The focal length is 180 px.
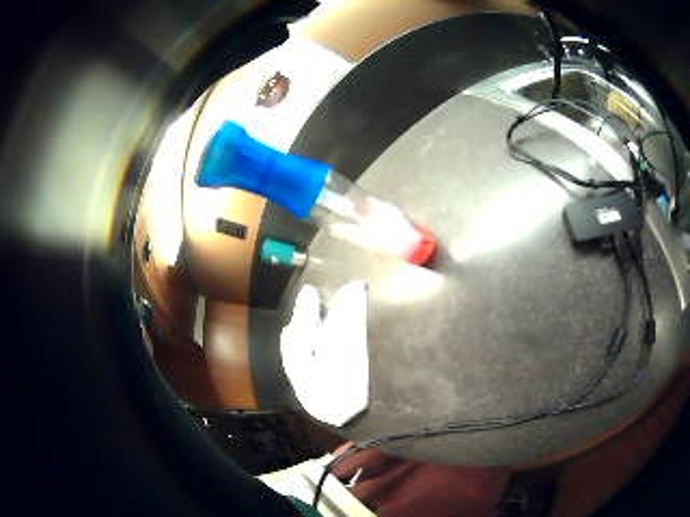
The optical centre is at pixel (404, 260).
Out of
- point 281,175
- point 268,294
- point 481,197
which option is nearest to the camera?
point 281,175

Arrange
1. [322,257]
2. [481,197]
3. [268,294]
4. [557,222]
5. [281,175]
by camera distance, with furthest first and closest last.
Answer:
[268,294] → [322,257] → [481,197] → [557,222] → [281,175]

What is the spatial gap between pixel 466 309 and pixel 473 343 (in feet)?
0.129

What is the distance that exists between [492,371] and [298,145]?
0.546 meters

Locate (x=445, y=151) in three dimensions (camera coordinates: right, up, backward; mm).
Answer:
(71, 190, -266)

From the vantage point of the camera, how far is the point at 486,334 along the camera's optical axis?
0.162 metres

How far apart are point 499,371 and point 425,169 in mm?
317

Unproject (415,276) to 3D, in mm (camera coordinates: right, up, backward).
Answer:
(14, -22, -243)

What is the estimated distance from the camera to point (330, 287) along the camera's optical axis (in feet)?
1.300

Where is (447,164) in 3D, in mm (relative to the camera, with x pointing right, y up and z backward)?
(69, 156, -255)

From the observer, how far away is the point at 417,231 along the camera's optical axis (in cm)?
19.0

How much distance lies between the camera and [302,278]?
0.543m

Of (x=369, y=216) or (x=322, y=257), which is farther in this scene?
(x=322, y=257)

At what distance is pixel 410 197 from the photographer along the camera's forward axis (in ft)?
0.953

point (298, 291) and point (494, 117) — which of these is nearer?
point (494, 117)

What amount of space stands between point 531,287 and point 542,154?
0.586 ft

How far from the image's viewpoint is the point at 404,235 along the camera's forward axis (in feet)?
0.579

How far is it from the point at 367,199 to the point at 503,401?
0.805 feet

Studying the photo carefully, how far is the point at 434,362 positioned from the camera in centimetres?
18.8

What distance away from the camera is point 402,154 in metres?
0.345

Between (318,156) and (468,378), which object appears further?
(318,156)

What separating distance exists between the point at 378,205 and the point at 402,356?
19.4 centimetres

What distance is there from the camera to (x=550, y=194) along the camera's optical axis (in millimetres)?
147
